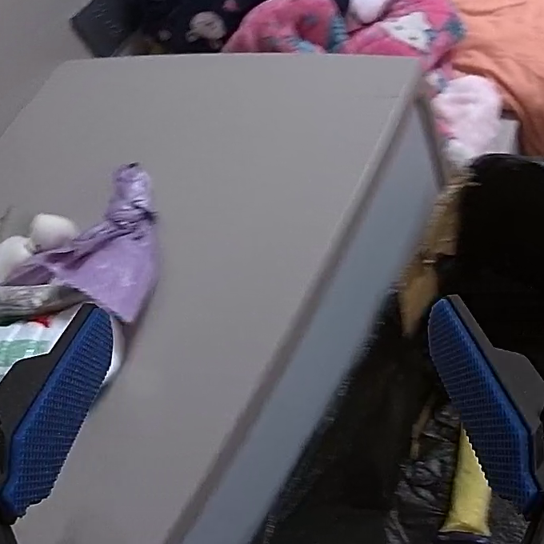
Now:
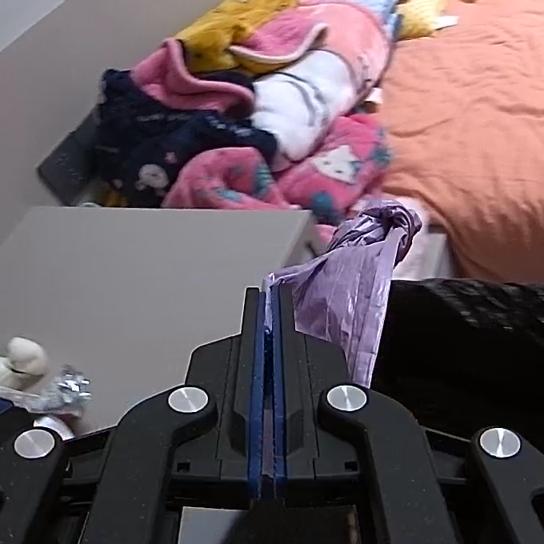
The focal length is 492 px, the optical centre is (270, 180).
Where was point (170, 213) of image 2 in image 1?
[241, 56]
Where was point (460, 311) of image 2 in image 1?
out of view
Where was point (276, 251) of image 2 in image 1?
[385, 105]
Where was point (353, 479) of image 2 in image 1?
on the gripper
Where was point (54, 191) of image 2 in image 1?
[88, 45]
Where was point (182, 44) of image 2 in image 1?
out of view
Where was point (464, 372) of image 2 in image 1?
out of view
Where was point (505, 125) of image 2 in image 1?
out of view
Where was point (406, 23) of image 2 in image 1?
out of view
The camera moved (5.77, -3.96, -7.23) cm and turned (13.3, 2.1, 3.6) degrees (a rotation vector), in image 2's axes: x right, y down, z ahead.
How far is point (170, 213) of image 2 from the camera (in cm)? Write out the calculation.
Same point in image 1: (241, 56)
Lens distortion: small
Without the rotation = (241, 56) rotated by (-13.3, -2.1, -3.6) degrees = (220, 175)
Shift in x = 220 - 170 = 50 px
Pixels from centre = 220 - 270 = -50 px
Depth = (focal length · move right - pixels from centre · move ahead) / shift = (492 · 5.77 - (-50) · (-7.23)) / 50 = (2838.84 - 361.5) / 50 = 2477.34 / 50 = 49.5 cm
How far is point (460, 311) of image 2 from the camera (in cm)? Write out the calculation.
Same point in image 1: out of view, so can't triangulate
Depth ≈ 38.7 cm
